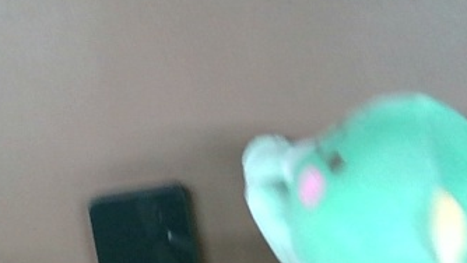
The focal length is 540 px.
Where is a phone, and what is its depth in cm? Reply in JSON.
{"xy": [146, 239], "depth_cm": 39.9}
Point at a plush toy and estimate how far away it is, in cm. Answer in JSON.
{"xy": [394, 232], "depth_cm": 22.4}
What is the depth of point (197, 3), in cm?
37.7
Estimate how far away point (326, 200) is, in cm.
24.2
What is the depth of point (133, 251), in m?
0.400
